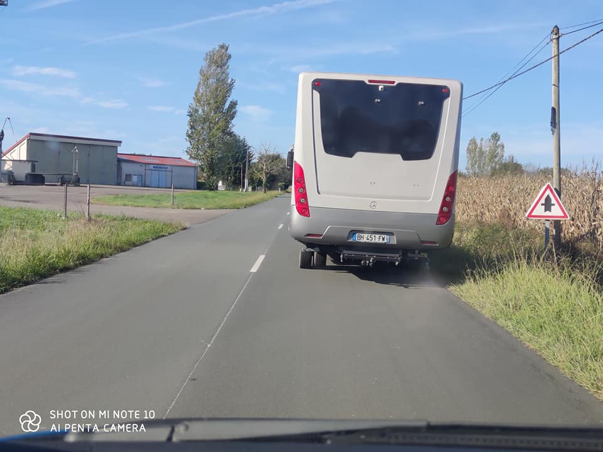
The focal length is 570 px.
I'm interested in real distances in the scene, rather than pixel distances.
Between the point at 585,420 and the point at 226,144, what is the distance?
65467mm

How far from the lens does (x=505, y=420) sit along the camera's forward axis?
4020 mm

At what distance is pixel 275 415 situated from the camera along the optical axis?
3949 mm

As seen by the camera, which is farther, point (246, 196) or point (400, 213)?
point (246, 196)

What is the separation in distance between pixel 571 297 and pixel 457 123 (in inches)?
120

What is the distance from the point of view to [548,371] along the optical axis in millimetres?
5246

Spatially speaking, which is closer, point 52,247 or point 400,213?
point 400,213

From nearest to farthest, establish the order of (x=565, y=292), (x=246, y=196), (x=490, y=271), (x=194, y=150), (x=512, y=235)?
(x=565, y=292) < (x=490, y=271) < (x=512, y=235) < (x=246, y=196) < (x=194, y=150)

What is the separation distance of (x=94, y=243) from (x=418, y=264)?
23.6 ft

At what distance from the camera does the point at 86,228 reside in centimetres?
1426

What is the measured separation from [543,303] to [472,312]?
2.97 ft

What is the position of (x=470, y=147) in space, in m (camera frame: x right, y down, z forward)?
(15.12, -7.04, 51.28)

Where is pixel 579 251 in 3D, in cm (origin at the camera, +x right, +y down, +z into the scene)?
(683, 62, 1410)

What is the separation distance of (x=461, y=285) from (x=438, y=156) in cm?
238

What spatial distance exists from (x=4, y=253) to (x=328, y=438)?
8.89 metres

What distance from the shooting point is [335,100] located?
28.8 ft

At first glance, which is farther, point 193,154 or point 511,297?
point 193,154

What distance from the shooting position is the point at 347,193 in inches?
346

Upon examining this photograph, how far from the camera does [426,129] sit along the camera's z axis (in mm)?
8766

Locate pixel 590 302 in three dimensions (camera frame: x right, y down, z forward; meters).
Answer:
(3.55, 0.95, 7.05)

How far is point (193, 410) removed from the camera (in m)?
4.02

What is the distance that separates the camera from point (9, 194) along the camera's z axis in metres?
38.0

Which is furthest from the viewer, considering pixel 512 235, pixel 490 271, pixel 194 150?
pixel 194 150
